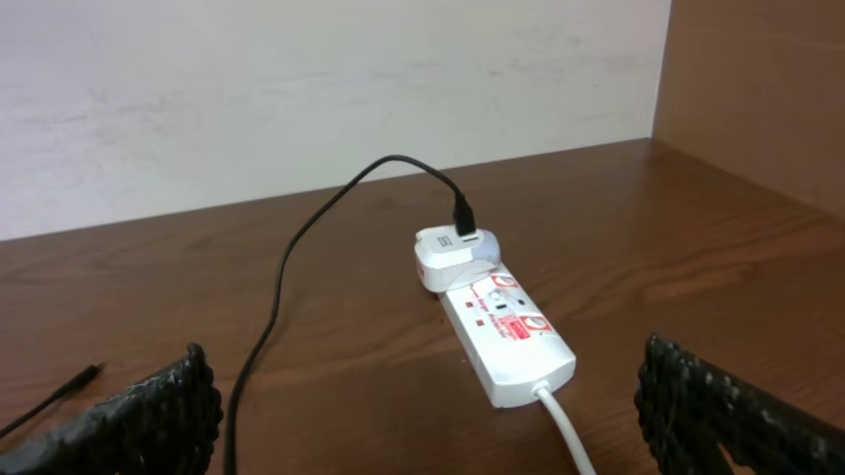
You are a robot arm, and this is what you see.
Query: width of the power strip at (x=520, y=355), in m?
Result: That'd be about 0.063 metres.
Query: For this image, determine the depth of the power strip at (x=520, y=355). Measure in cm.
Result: 28.6 centimetres.
